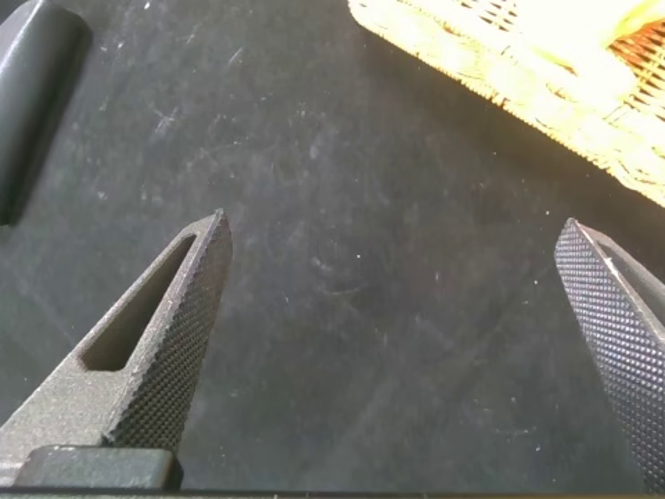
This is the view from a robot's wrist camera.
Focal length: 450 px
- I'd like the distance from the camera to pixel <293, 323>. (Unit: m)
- It's 0.294 meters away.
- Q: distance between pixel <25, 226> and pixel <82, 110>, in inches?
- Best guess: 4.1 inches.
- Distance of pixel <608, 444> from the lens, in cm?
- Maybe 22.9 centimeters.
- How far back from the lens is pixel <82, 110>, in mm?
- About 366 millimeters from the camera.
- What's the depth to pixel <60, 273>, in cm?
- Estimated at 35.7 centimeters.
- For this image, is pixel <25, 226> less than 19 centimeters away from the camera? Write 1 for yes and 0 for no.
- 0
